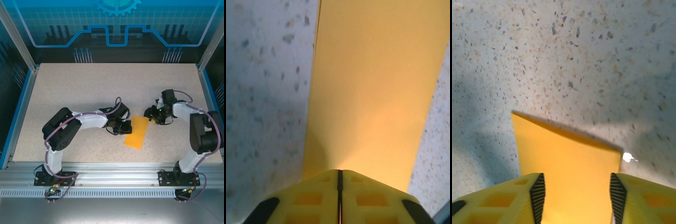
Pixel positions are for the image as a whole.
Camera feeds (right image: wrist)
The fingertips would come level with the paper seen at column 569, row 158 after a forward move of 3.3 centimetres.
